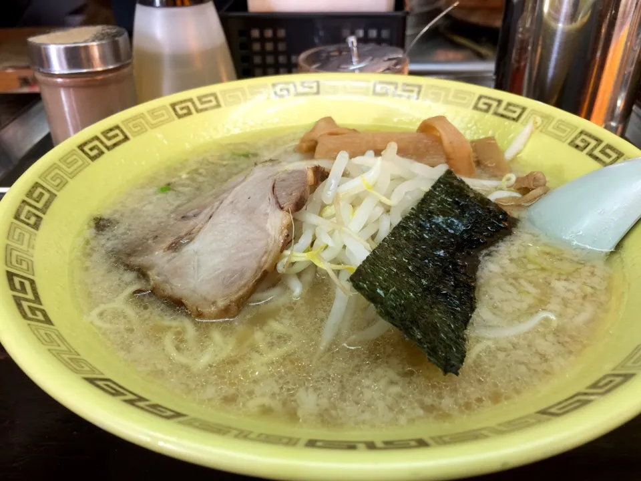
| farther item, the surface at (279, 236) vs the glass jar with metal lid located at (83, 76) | the glass jar with metal lid located at (83, 76) |
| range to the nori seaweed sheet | 24.7 cm |
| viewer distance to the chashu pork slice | 26.7 cm |
